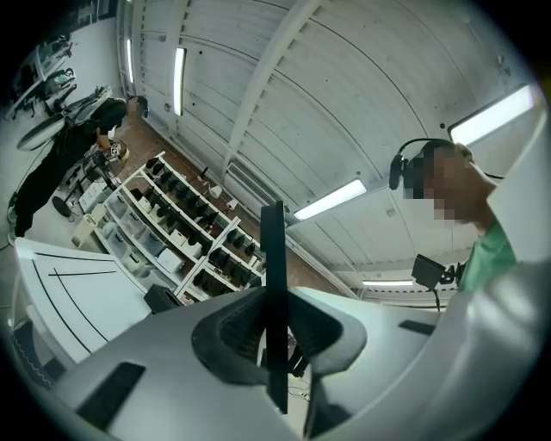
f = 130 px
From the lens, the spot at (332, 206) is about 175.7 centimeters away.
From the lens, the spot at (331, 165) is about 175.0 centimeters away.
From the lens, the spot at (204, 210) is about 215.9 centimeters away.
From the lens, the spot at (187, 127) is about 258.1 centimeters away.
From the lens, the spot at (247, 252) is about 229.7 centimeters away.
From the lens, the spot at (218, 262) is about 204.6 centimeters away.
